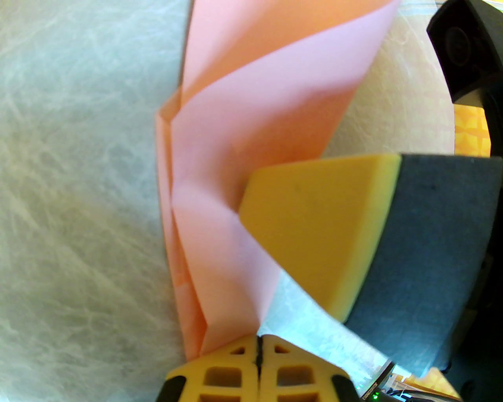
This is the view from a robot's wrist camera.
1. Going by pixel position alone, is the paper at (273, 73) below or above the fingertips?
Above.
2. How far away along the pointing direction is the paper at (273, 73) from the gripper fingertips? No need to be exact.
0.02 m.
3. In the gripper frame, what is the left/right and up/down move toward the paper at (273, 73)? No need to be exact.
0.01 m to the right, 0.09 m up.
